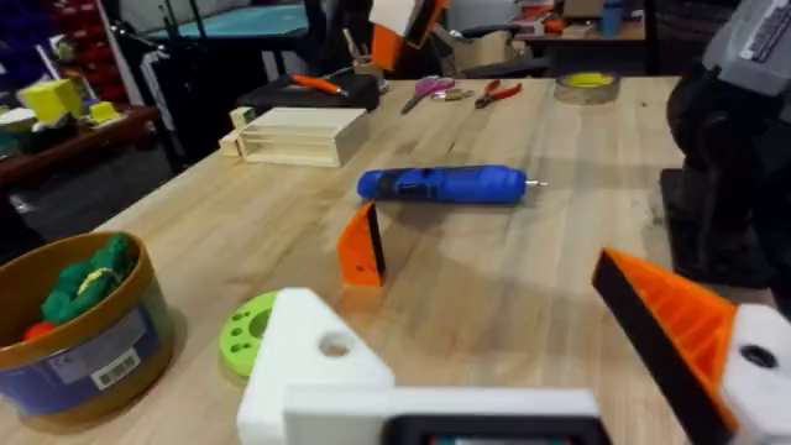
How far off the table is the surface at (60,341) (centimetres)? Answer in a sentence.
Its height is 9.0 cm.
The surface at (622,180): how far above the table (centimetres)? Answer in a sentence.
It's 0.0 cm up.
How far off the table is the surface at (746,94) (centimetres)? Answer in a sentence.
Its height is 14.9 cm.
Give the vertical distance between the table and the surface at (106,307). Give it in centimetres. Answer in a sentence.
It's 9.5 cm up.
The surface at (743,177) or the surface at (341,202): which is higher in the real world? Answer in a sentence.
It's the surface at (743,177).
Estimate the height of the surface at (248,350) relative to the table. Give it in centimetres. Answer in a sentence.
Its height is 2.1 cm.
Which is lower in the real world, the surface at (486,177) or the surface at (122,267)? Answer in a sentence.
The surface at (486,177) is lower.
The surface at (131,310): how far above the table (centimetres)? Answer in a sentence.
Its height is 7.9 cm.
